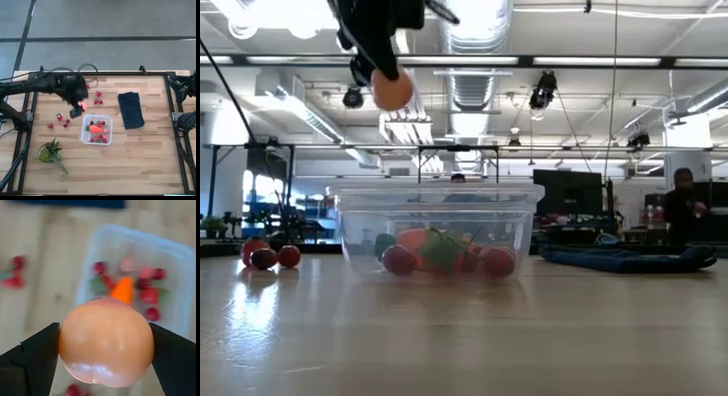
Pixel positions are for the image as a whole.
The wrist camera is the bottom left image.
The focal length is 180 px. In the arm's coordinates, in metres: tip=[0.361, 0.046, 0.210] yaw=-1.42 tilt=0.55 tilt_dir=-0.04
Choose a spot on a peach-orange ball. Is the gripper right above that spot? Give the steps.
Peach-orange ball: pixel (106, 342)
Spot straight below the gripper: (102, 330)
Gap right in the picture ≈ -0.003 m
Gap up in the picture ≈ -0.007 m
Picture right, in the arm's axes = (cos(yaw), sin(yaw)) = (cos(-1.42), sin(-1.42)) = (0.150, -0.989)
Picture up, in the arm's axes = (-sin(yaw), cos(yaw)) = (0.989, 0.150)
Move = gap right × picture right + gap up × picture up = -0.003 × (0.150, -0.989) + (-0.007) × (0.989, 0.150) = (-0.007, 0.002) m
New position = tip + move = (0.361, 0.046) + (-0.007, 0.002) = (0.354, 0.048) m
Distance to move = √((-0.007)² + 0.002²) = 0.007 m
Lined up (within 0.02 m)? 0.007 < 0.02, so yes
